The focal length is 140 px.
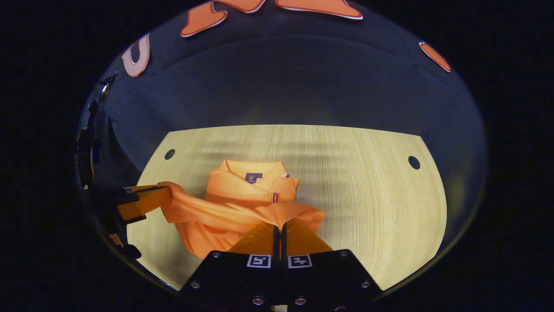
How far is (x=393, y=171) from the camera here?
0.28m

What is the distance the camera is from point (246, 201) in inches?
10.67

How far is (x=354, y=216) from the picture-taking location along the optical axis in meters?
0.22

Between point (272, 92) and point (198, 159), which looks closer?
point (272, 92)

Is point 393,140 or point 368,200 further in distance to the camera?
point 393,140

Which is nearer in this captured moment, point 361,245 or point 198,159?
point 361,245

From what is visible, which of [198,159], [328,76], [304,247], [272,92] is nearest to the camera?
[304,247]

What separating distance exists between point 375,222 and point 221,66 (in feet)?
1.58

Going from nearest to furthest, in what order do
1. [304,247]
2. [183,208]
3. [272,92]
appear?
[304,247]
[183,208]
[272,92]

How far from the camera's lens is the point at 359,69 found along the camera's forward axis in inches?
6.89

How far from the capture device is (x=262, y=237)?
0.10m

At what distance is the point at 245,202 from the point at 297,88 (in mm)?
299

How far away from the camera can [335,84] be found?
23.4 centimetres

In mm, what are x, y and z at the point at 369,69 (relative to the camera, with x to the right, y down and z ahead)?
(179, -198, 167)

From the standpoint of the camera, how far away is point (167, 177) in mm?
338

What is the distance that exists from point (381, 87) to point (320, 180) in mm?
286

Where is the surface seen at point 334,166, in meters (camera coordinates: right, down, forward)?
(0.137, 0.018, 0.313)

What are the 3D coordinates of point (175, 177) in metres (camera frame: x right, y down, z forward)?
(-0.309, 0.062, 0.334)

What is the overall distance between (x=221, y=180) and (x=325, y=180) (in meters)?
0.24

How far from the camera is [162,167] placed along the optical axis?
0.37m

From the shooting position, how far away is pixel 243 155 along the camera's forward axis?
0.36 m

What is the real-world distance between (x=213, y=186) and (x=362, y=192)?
34.2 cm

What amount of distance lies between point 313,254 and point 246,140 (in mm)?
377
